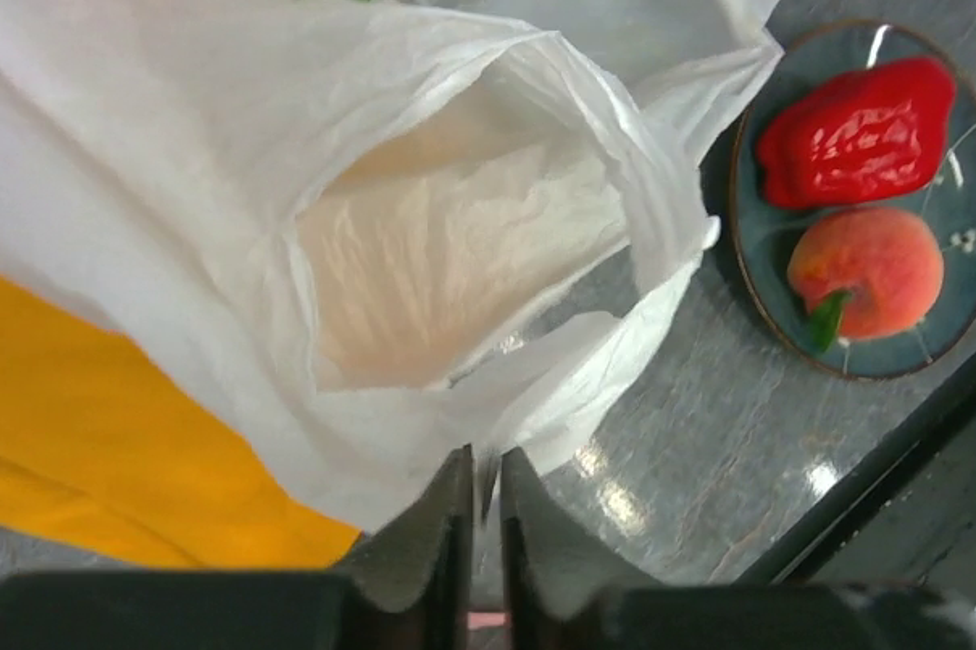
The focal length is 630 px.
Should the end effector go left or right so it's aligned with the red pepper? -> Right, I think.
Relative to the gripper, how far over to the left or right is the dark teal plate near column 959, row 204? (in cm) Roughly is fine. -> 31 cm right, roughly.
What's the spacing between the jaw tips and the peach? (in cm) Roughly is fine. -> Distance is 27 cm.
Tool tip moves 13 cm along its heading. Still short of the dark teal plate afterwards? -> Yep
Along the gripper's pointing direction, how far is the fingertip plane from the red pepper? (in cm) Roughly is fine. -> About 21 cm along the axis.
